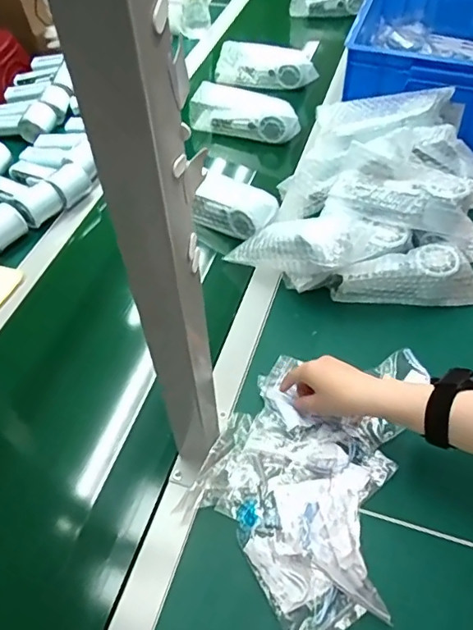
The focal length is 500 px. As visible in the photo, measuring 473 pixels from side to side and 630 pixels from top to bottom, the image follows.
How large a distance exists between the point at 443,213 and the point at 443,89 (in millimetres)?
267

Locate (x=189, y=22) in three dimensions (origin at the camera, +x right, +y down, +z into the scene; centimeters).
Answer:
(-11.4, -70.5, 121.3)

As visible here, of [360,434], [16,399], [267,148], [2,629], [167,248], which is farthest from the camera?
[267,148]

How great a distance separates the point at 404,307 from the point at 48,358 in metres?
0.540

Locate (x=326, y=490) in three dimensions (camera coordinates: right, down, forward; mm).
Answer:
(95, 185, 532)

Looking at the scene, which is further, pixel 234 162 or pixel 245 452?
pixel 234 162

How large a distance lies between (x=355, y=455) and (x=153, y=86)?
0.460m

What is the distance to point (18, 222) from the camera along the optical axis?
0.773 m

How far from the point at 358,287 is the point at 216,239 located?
0.890ft

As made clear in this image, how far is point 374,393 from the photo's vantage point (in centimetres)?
50.2

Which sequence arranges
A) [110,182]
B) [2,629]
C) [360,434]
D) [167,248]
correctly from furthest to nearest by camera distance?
[2,629], [360,434], [167,248], [110,182]

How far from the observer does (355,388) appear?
1.690 feet

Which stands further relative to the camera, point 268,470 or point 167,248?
point 268,470

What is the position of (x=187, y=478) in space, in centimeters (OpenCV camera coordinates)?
(-5.5, 18.4, 56.6)

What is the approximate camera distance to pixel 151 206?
0.929ft

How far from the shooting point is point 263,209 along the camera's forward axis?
2.420 feet

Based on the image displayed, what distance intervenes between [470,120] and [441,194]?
0.310 meters

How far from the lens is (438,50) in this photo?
1.106 meters

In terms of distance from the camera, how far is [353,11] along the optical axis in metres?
1.258

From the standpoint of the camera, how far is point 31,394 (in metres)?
0.799

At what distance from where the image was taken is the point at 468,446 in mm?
449

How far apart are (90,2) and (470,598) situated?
0.579 m
